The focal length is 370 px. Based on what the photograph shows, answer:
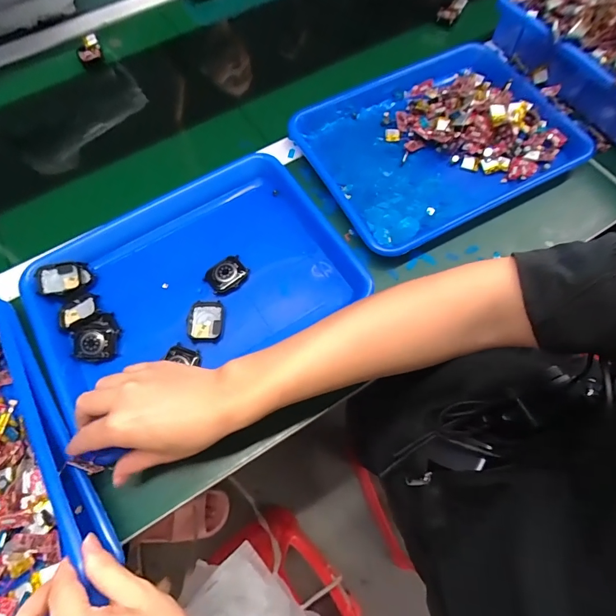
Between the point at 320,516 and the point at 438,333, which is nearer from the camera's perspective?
the point at 438,333

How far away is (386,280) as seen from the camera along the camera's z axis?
44.0 cm

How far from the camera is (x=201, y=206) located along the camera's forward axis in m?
0.46

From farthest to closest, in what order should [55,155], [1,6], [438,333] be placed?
[55,155]
[1,6]
[438,333]

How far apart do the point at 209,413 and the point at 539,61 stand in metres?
0.63

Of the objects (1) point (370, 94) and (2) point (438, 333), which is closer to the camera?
(2) point (438, 333)

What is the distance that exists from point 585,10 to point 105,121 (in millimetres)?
800

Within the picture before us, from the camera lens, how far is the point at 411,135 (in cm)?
49.7

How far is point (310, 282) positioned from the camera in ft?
1.44

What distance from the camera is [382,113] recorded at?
1.744ft

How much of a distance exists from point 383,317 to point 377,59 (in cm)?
54.9

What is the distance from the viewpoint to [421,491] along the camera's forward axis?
0.46m

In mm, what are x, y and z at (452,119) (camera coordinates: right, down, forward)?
(186, -243, 476)

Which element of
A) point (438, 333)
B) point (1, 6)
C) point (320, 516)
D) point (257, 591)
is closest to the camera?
point (438, 333)

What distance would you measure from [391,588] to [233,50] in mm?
1527

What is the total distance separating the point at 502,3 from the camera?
54.0 centimetres

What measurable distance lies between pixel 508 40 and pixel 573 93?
12.3 centimetres

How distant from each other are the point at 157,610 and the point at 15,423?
208 millimetres

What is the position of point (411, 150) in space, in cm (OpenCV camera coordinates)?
(13.8, -20.8, 49.0)

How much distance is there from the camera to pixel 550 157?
48.4cm

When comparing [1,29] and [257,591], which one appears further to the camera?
[1,29]

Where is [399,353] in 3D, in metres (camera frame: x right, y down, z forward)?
(0.076, 0.038, 0.306)

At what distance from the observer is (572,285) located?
0.836 ft
